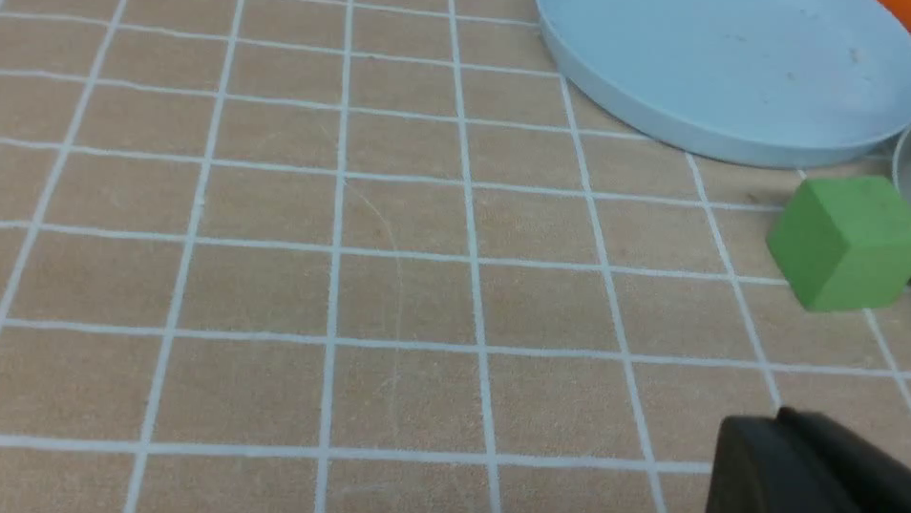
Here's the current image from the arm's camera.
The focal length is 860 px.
(1) With the gripper opened to 0.02 m, will the green cube fit between the fingers?
Solution: No.
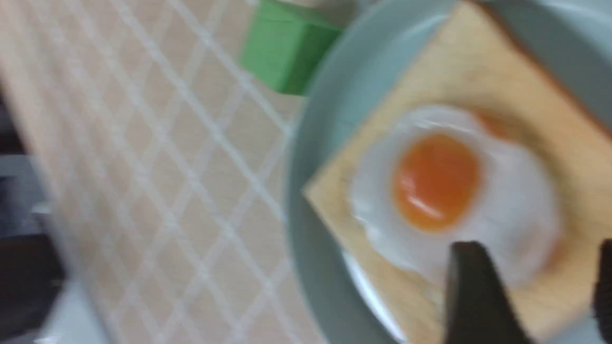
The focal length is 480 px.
(2) With the gripper opened to 0.05 m, will the fried egg fit between the fingers?
Solution: No.
